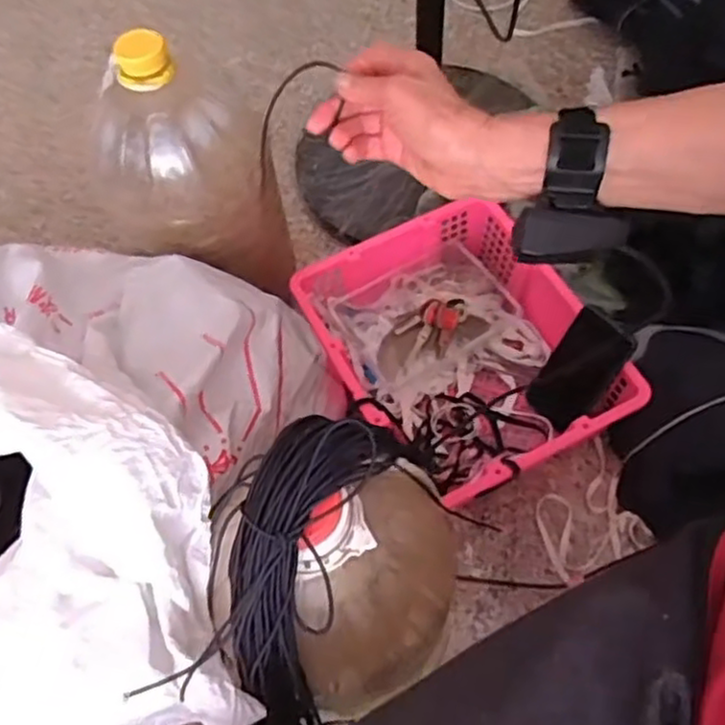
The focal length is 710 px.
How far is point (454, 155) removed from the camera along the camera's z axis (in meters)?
0.455

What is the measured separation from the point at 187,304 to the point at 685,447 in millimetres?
570

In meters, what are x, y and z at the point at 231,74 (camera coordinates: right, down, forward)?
(-0.232, -0.510, 1.264)

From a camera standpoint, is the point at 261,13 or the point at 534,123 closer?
the point at 534,123

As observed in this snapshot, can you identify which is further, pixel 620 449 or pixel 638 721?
pixel 620 449

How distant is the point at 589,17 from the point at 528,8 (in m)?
0.122

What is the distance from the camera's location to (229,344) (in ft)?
2.199

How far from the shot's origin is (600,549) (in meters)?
0.828

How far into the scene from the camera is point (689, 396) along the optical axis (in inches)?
34.53

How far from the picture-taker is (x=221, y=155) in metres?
0.750

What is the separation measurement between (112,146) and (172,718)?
1.815 feet

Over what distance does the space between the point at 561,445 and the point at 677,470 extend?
0.471 ft

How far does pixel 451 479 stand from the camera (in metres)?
0.831

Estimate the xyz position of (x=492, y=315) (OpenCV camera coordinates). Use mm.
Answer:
(178, -64, 979)

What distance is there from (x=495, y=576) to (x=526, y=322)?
1.099 feet

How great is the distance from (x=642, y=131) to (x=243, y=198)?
1.468ft

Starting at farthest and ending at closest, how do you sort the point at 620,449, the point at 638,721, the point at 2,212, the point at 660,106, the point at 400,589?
the point at 2,212
the point at 620,449
the point at 400,589
the point at 660,106
the point at 638,721

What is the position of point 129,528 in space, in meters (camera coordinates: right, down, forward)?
(-0.163, 0.117, 0.501)

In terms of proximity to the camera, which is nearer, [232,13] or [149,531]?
[149,531]

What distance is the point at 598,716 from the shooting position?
384 mm

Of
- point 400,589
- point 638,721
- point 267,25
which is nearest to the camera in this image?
point 638,721

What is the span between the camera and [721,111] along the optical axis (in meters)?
0.424

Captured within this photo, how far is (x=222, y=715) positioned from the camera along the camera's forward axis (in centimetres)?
48.7
